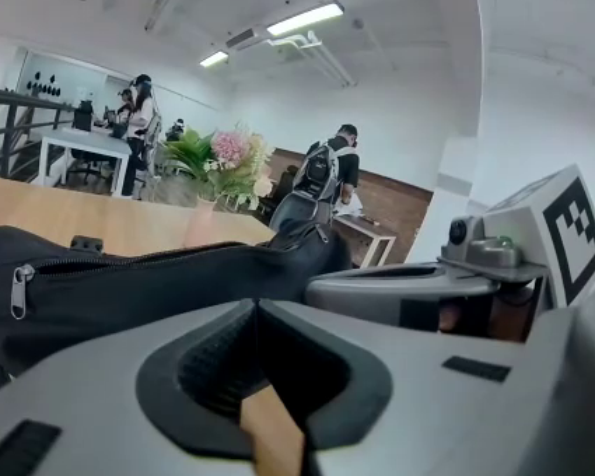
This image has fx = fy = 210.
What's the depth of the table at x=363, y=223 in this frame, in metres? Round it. 2.70
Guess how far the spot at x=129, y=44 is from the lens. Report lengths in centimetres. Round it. 254
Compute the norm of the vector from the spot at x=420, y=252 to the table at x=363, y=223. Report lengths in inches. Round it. 33
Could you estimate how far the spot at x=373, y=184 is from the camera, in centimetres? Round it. 303
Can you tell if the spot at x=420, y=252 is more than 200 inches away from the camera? no
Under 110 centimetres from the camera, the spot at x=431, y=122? no
